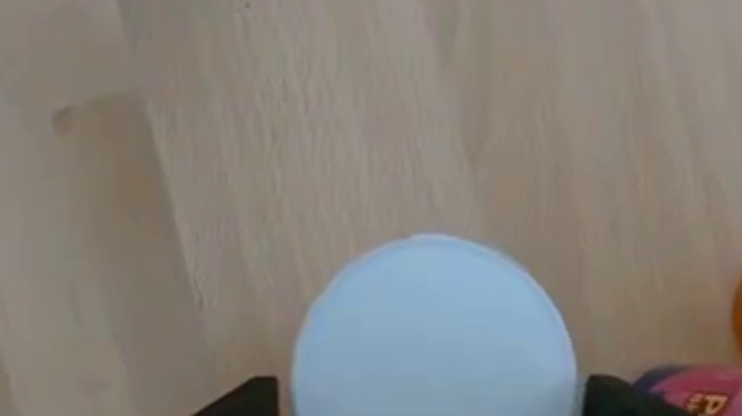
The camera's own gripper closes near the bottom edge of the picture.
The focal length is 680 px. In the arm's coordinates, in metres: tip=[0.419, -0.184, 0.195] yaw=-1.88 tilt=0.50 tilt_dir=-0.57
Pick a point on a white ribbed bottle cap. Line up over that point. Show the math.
White ribbed bottle cap: pixel (434, 364)
Going straight down, the gripper lands at: (430, 400)
Gap right in the picture ~ -0.002 m
Gap up in the picture ~ 0.006 m
Picture right, in the arm's axes = (cos(yaw), sin(yaw)) = (cos(-1.88), sin(-1.88)) = (-0.304, -0.953)
Picture up, in the arm's axes = (-sin(yaw), cos(yaw)) = (0.953, -0.304)
Move = gap right * picture right + gap up * picture up = -0.002 * (-0.304, -0.953) + 0.006 * (0.953, -0.304) = (0.006, 0.000) m
Target = tip + move = (0.419, -0.184) + (0.006, 0.000) = (0.425, -0.184) m
Distance to move = sqrt(0.006**2 + 0.000**2) = 0.006 m
Lined up to begin with (within 0.02 m)? 0.006 < 0.02, so yes
